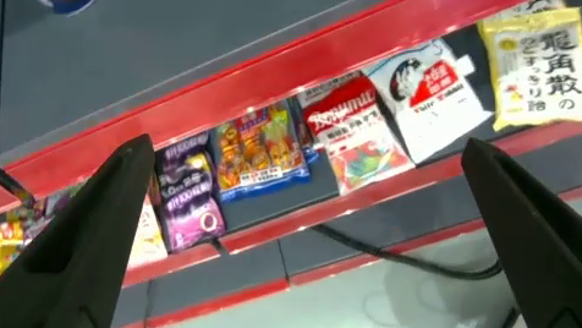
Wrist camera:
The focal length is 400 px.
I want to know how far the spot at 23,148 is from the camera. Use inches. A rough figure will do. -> ~13 in
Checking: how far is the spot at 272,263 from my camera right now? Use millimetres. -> ~1061 mm
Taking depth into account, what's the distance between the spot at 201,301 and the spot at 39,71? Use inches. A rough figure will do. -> ~34 in
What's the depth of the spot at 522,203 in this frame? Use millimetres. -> ~95 mm
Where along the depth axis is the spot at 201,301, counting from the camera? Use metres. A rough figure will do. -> ~1.08 m
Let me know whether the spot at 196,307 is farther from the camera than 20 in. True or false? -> true
